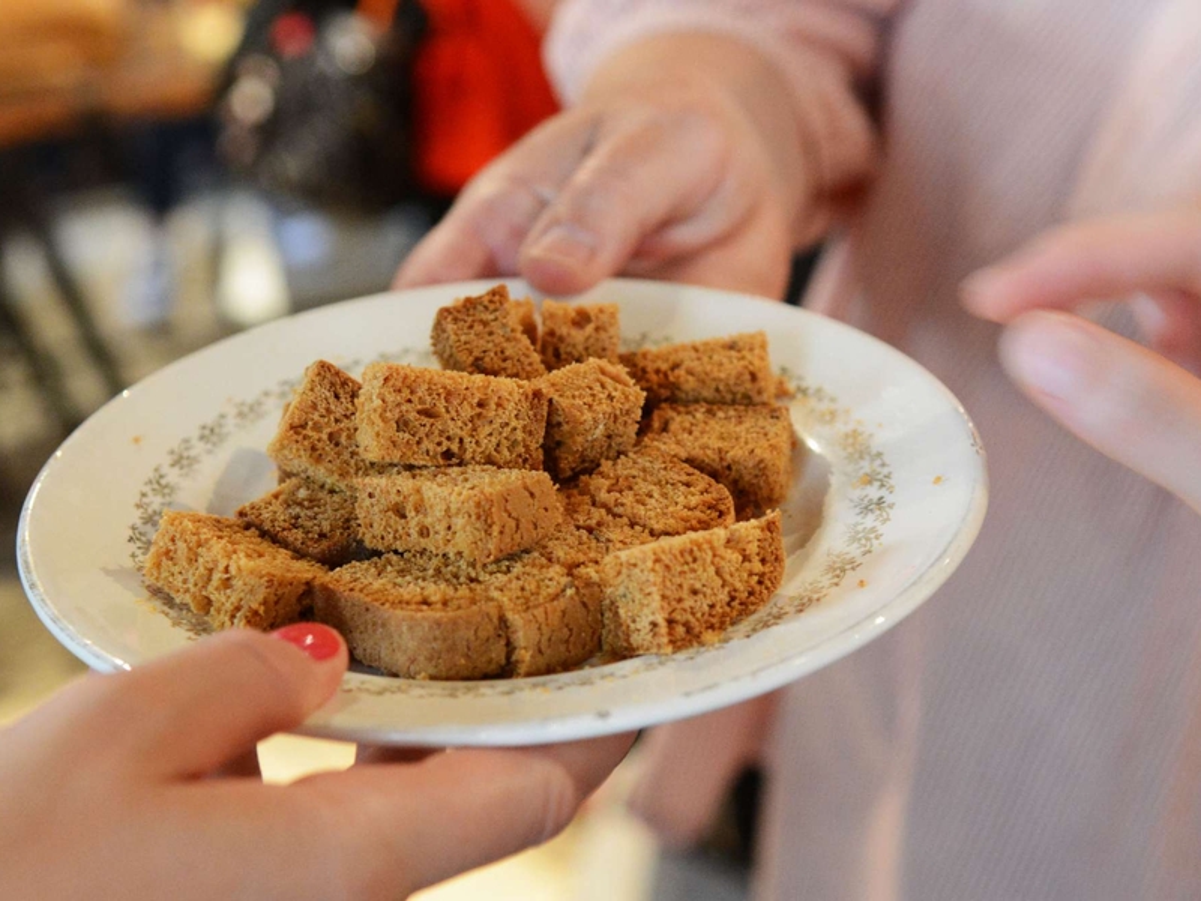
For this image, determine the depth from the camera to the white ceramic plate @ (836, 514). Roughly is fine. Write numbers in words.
thirty-three centimetres

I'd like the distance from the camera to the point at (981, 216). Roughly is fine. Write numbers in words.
forty centimetres

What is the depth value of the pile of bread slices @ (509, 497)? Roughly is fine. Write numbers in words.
thirty-one centimetres

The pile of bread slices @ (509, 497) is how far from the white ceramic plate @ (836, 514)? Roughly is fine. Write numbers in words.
eight centimetres

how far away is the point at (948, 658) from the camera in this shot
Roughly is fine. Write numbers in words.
forty-one centimetres

